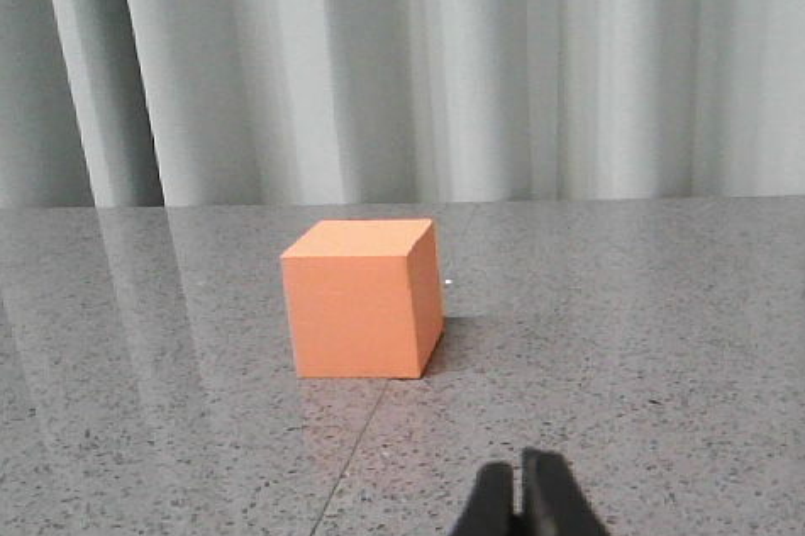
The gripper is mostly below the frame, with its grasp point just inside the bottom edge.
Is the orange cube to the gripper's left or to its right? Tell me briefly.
Left, as far as I can tell.
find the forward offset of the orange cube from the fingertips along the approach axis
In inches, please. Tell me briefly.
10.4in along the approach axis.
